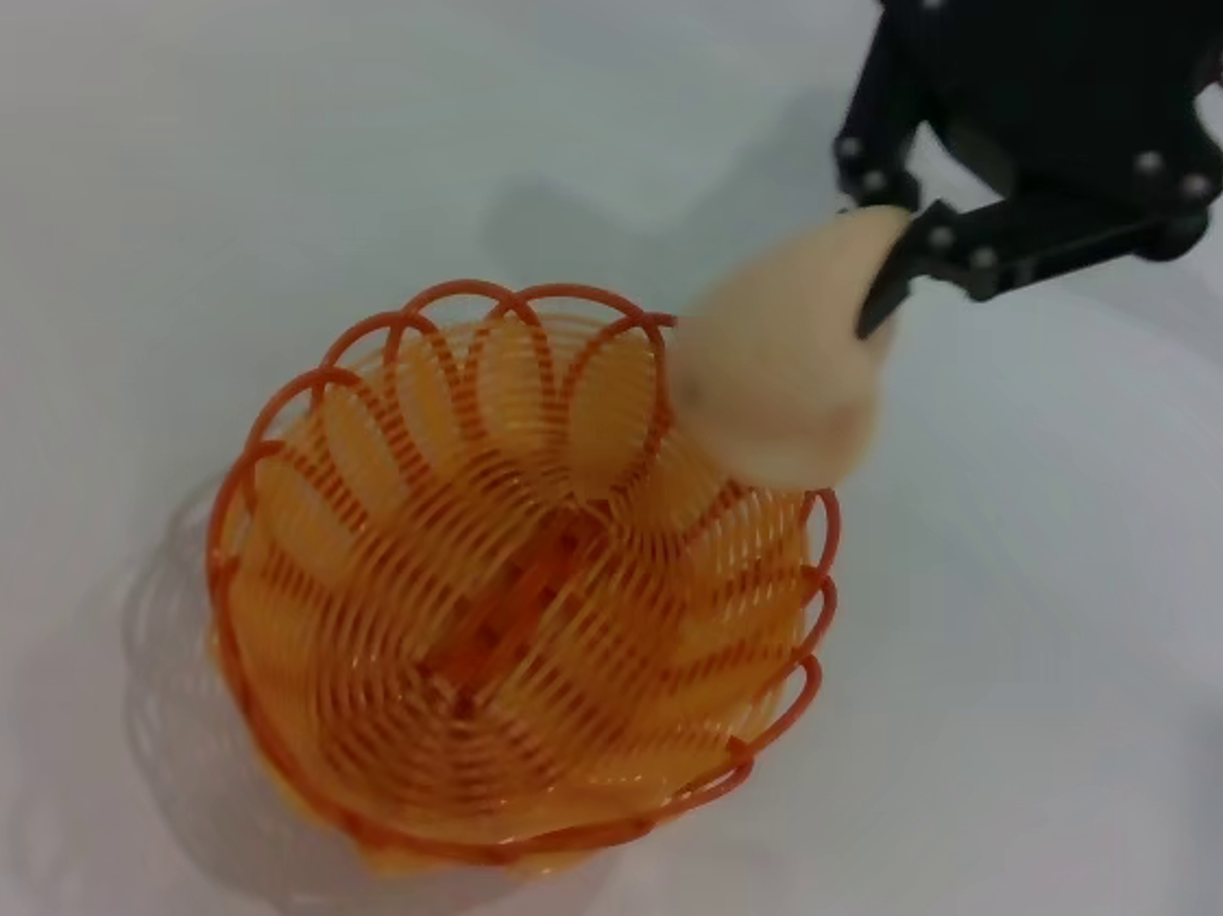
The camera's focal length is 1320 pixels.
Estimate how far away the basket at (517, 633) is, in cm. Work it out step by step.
Real size ≈ 13.2 cm
Edges: (311, 372), (705, 803)
Size in the image = √((705 − 311)² + (803 − 372)²) = 584 px
Depth = focal length × real size / size in the image = 1320 × 13.2 / 584 = 29.8 cm
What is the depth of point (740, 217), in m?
0.498
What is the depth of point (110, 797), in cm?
28.2
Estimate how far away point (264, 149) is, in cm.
43.4
